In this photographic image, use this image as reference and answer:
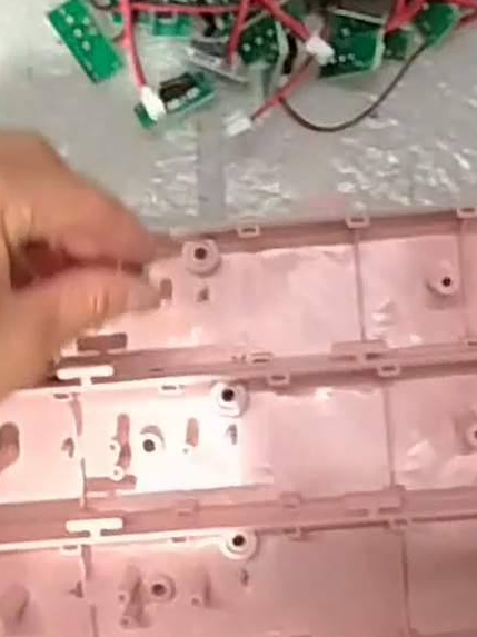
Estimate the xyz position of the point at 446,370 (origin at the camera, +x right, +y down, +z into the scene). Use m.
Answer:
(0.069, 0.018, 0.294)

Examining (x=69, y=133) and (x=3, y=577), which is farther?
(x=69, y=133)

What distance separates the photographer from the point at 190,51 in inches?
13.35

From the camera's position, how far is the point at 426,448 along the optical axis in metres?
0.31

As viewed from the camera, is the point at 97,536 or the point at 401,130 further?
the point at 401,130

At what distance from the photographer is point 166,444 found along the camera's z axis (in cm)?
31.9

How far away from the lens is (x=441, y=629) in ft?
0.97

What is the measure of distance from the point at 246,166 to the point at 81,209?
107mm

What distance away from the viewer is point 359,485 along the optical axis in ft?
1.02

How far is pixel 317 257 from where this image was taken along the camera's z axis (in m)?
0.32

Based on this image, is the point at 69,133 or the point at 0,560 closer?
the point at 0,560

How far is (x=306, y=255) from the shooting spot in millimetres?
324

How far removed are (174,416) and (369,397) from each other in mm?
71

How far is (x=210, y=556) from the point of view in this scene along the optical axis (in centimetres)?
31.0

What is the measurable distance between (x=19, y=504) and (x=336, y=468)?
0.12 metres

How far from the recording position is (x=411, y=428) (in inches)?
12.30

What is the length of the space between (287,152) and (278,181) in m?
0.01

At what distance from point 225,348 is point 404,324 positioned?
0.07m

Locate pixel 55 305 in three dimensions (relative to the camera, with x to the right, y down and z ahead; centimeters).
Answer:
(-5.1, -0.3, 25.0)

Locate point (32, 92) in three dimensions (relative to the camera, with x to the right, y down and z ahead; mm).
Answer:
(-78, -85, 351)

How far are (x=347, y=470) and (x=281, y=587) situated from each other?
1.88 inches
